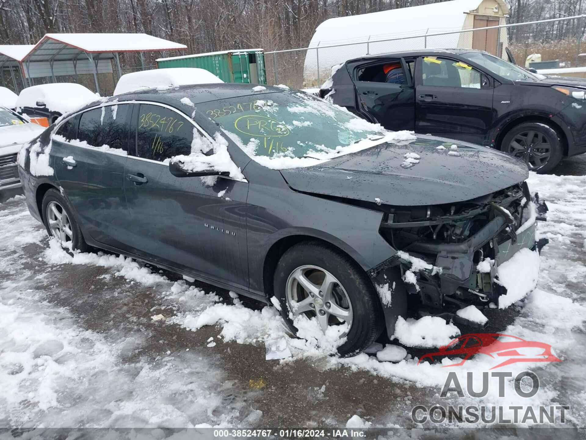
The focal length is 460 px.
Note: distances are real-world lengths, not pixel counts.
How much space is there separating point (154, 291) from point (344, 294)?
79.7 inches

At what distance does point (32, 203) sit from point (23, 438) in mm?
3346

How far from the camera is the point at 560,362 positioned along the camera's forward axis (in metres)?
2.76

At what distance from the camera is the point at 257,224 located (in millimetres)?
3033

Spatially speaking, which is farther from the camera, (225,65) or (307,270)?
(225,65)

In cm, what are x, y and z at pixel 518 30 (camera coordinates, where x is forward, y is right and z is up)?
(1595, 783, 657)

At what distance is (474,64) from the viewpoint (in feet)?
22.4

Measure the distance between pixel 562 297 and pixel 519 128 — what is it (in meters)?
3.80

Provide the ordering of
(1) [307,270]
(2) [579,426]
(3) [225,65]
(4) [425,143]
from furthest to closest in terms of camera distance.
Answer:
(3) [225,65], (4) [425,143], (1) [307,270], (2) [579,426]

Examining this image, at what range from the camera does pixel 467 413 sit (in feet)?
8.04

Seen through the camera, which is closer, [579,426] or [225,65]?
[579,426]

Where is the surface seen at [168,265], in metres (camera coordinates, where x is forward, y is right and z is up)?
(3.83, -1.04, -0.38)

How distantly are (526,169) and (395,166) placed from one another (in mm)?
980

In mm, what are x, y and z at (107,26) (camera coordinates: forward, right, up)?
(35781, -14409, 15051)

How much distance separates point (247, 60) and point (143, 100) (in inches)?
618

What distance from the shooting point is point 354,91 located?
307 inches

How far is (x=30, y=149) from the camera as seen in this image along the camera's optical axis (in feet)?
16.8

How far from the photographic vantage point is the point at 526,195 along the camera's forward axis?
3436 mm

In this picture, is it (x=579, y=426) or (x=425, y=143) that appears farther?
(x=425, y=143)

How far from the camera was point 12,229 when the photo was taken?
6133 millimetres

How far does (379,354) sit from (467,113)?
16.5ft

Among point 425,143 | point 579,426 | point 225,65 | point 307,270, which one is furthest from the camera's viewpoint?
point 225,65

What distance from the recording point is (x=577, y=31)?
43.6ft
